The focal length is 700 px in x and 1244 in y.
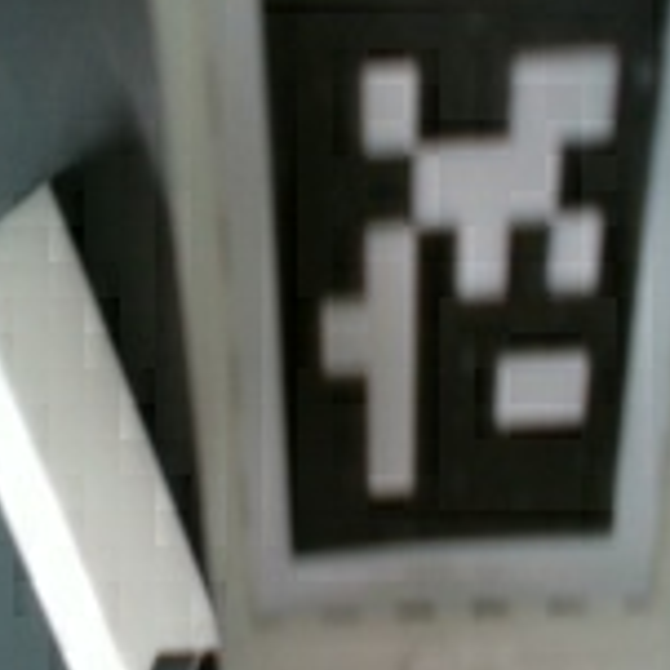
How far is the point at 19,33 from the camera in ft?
0.608

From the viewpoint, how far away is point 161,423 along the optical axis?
201 mm

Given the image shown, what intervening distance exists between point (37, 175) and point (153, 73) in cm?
4.5

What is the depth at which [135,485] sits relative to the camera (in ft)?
0.654

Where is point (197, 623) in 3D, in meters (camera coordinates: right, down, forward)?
(-0.040, 0.047, 0.206)

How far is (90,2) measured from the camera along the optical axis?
0.570ft

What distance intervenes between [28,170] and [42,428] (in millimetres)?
42

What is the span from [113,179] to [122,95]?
0.048 feet

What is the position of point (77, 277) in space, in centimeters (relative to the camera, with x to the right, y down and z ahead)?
(-7.0, -0.9, 19.5)

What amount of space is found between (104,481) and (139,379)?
18mm

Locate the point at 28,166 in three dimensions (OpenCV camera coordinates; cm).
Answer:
(-8.3, -2.6, 19.6)

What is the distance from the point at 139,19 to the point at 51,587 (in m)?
0.087

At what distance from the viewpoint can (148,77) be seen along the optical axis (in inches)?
6.80

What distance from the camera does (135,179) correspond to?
183 mm

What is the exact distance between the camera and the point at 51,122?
0.620 ft

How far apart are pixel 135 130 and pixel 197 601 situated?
7.8 centimetres

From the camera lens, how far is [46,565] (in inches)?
7.41

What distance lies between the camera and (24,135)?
19.4cm
